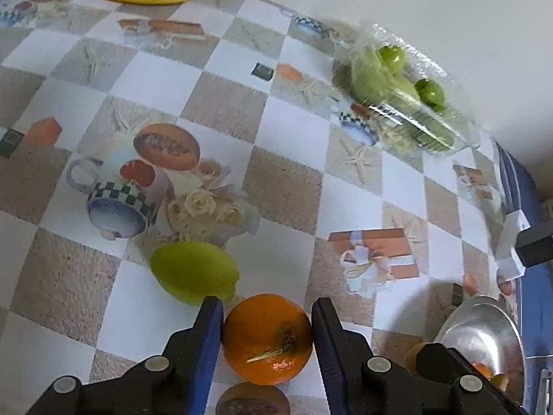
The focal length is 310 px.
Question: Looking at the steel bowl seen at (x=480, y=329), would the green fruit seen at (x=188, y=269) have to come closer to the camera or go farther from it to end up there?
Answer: Farther.

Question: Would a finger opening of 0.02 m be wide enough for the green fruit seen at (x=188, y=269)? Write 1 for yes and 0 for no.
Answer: 0

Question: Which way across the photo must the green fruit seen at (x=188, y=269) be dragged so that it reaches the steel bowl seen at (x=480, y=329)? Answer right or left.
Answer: Right.

